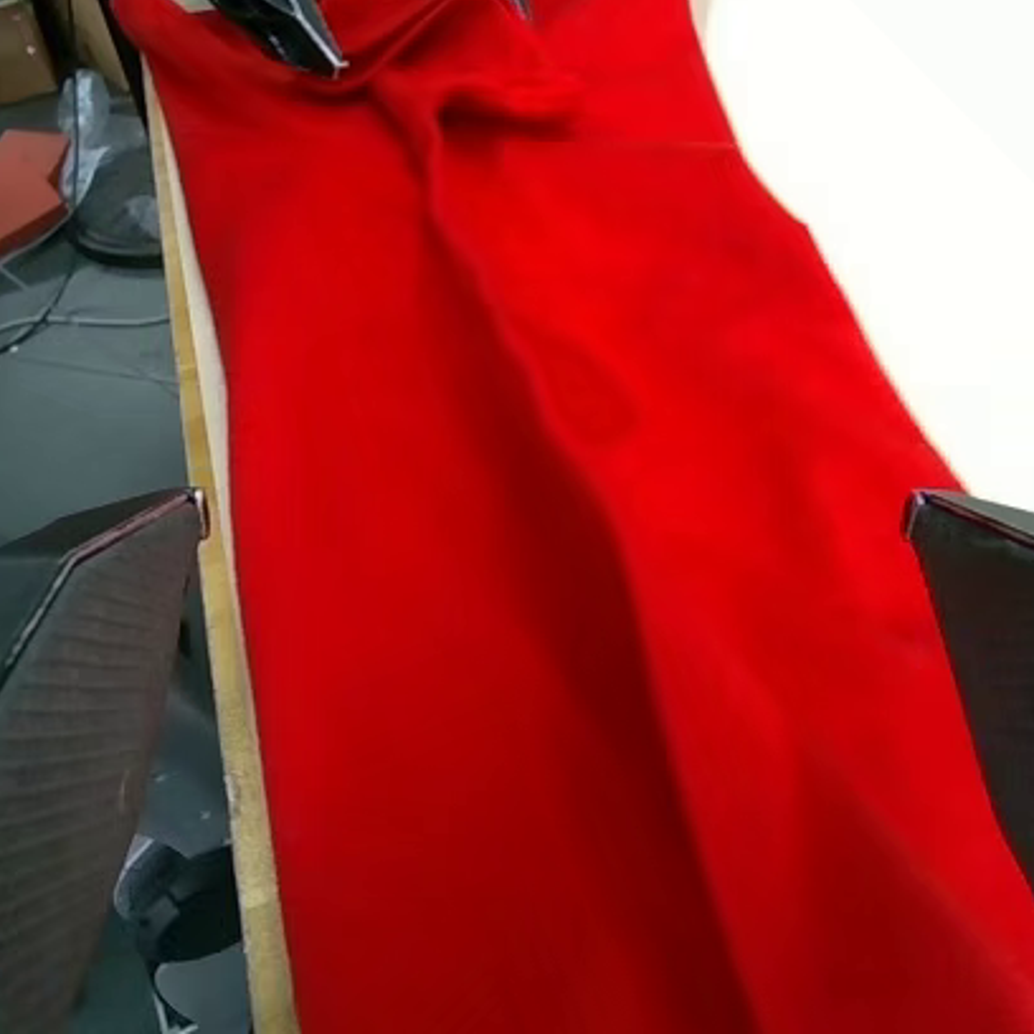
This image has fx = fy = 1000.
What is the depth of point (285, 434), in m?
0.190
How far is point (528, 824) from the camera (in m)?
0.138
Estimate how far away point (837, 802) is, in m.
0.133
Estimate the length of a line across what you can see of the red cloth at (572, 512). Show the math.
True span ≈ 12.6 cm
Opposite edges: (239, 577), (926, 445)
Apparent span = √((926 - 239)² + (577 - 445)²) = 700 px
